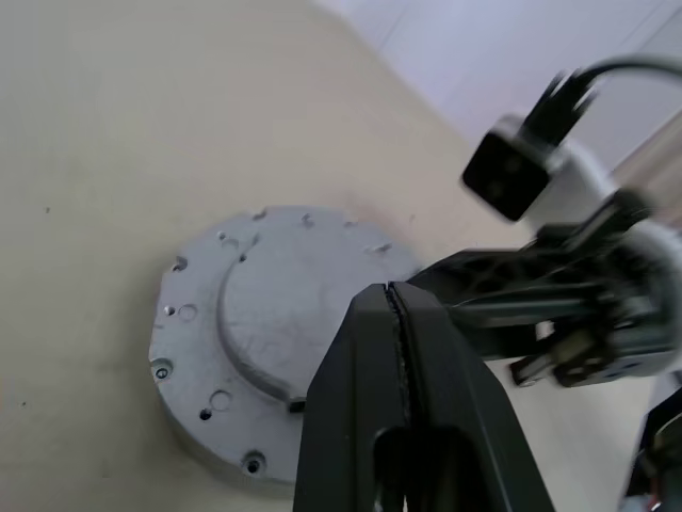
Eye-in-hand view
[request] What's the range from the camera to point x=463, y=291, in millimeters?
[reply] roughly 129 mm
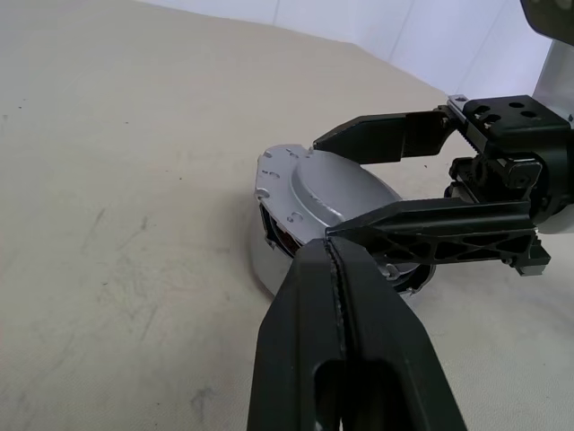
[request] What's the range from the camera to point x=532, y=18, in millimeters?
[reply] roughly 140 mm
